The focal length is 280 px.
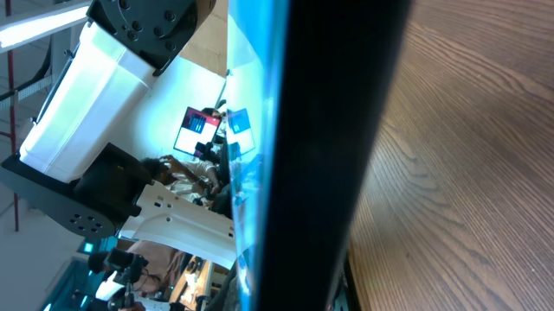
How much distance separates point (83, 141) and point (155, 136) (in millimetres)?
3569

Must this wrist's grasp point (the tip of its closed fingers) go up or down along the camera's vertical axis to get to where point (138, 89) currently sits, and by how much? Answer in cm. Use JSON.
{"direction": "up", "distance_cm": 8.7}

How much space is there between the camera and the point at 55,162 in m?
0.276

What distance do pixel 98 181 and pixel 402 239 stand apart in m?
0.404

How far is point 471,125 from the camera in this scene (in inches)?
14.53

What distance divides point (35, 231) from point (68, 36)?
2736 millimetres

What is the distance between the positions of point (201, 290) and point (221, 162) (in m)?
1.065

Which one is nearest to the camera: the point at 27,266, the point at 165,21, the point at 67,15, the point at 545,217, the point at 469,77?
the point at 165,21

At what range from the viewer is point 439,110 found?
1.414ft

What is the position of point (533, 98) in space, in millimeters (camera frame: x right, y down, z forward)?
(288, -63, 309)

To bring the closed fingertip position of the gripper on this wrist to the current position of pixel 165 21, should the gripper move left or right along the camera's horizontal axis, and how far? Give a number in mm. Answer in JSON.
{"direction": "left", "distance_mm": 70}

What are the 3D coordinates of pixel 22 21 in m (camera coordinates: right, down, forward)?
(-2.149, -1.140, 2.380)

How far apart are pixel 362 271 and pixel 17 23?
10.627ft

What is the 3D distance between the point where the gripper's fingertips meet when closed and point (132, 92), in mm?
195

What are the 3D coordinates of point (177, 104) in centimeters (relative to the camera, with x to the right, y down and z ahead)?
(-120.3, -62.7, 349.0)

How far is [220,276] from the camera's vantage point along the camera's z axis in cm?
157.6

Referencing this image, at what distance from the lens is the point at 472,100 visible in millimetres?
383

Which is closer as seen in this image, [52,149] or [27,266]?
[52,149]

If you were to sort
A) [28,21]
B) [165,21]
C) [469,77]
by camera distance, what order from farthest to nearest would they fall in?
[28,21], [469,77], [165,21]

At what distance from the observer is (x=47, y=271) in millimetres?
3788

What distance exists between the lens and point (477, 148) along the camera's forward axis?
0.348 meters

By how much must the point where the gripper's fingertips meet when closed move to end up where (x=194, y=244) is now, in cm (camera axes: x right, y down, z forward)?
(-10.7, 8.6, 27.8)

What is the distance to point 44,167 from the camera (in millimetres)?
278

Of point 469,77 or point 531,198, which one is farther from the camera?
point 469,77

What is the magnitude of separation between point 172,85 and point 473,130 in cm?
351.9

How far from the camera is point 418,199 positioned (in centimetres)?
40.3

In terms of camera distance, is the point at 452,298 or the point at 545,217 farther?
the point at 452,298
